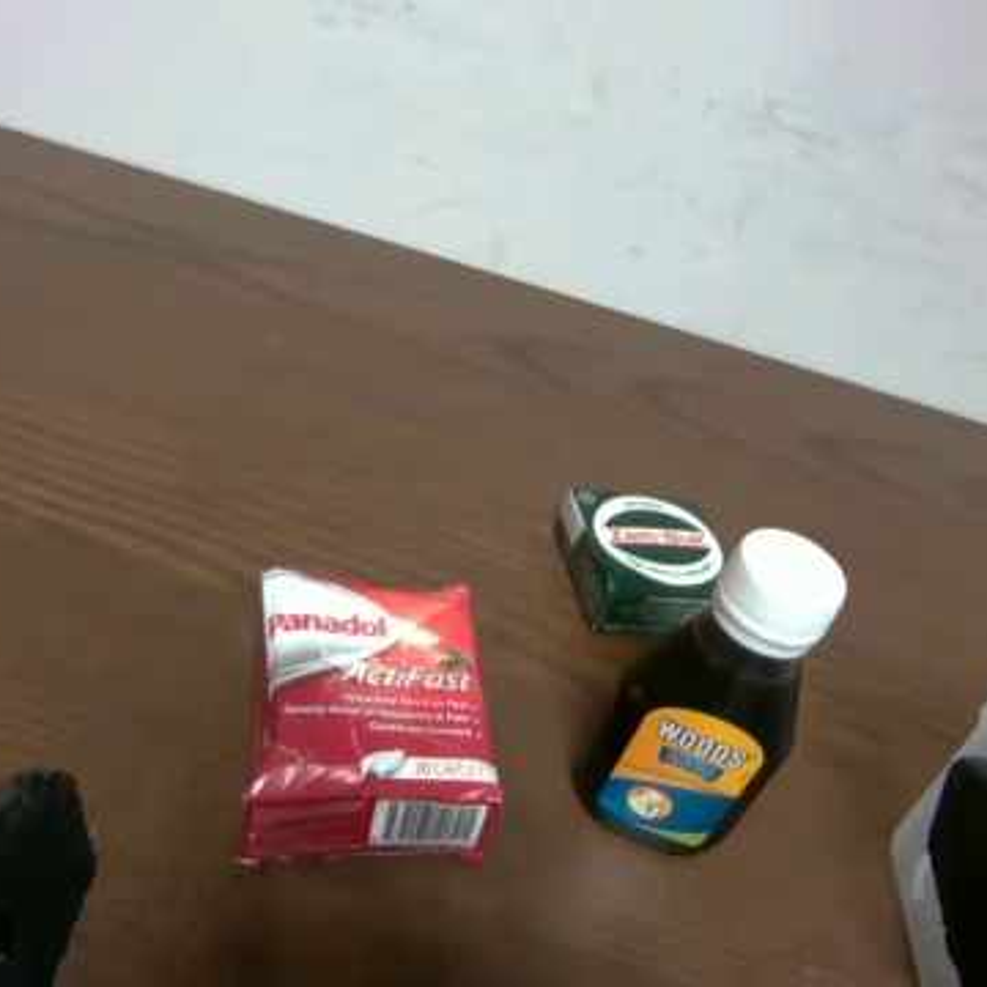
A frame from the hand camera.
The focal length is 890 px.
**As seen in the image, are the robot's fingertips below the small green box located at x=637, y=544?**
Yes.

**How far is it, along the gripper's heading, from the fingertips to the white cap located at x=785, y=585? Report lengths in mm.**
About 120 mm.

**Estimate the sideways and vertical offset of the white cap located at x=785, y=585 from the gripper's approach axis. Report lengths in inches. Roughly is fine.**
3 in right, 2 in down.

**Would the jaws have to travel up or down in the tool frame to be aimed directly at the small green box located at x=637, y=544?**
Down.

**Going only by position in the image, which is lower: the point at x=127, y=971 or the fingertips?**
The point at x=127, y=971.

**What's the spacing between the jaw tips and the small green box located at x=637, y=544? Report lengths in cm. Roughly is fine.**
About 27 cm.

